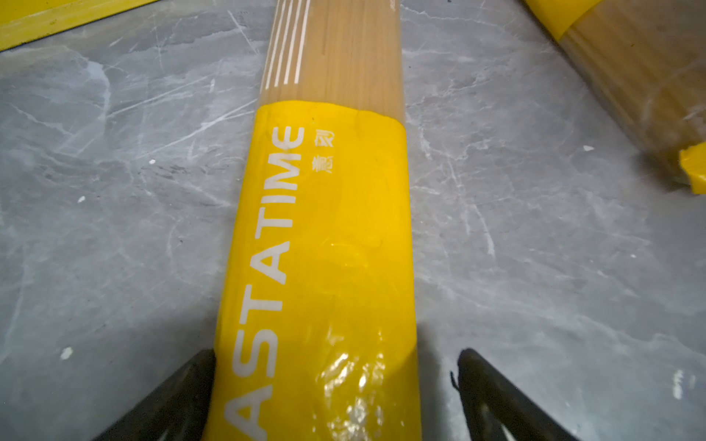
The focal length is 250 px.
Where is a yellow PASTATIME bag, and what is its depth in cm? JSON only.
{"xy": [317, 331], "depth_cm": 8.7}
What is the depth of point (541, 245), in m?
0.126
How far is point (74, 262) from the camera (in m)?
0.124
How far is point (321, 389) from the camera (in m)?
0.082
